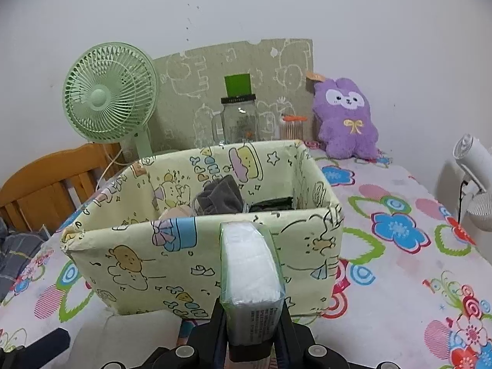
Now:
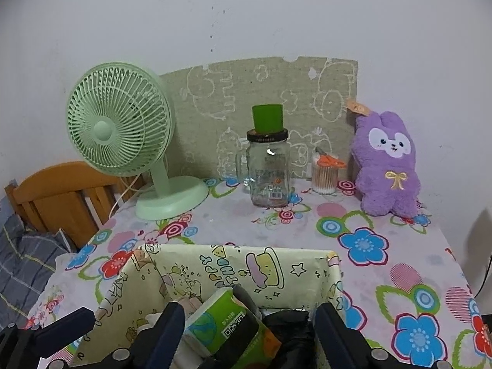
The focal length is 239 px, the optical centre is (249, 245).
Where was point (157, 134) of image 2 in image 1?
[146, 98]
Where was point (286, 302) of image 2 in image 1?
[267, 195]
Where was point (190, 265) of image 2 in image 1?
[181, 169]
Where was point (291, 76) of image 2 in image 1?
[255, 55]
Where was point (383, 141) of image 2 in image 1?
[338, 98]
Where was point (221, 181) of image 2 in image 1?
hidden
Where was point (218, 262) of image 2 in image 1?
[205, 161]
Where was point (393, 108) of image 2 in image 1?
[346, 76]
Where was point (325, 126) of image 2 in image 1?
[288, 95]
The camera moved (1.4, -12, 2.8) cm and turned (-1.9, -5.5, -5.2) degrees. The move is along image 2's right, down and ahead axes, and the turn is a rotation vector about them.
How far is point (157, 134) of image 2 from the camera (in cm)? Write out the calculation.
Same point in image 1: (146, 98)
Lens distortion: too large to triangulate
Estimated depth ≈ 32.9 cm
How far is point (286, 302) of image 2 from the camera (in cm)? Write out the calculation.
Same point in image 1: (267, 195)
Lens distortion: small
With the camera's turn undone = (267, 195) rotated by (1.9, 5.5, 5.2) degrees = (295, 189)
Disparity in y = 189 − 302 = -113 px
Pixels from centre = 189 − 245 = -56 px
Depth = (focal length × move down − pixels from centre × move ahead) ÷ disparity = (239 × (-12) − (-56) × 2.8) ÷ (-113) = (-2868 − (-156.8)) ÷ (-113) = -2711.2 ÷ (-113) = 24.0 cm
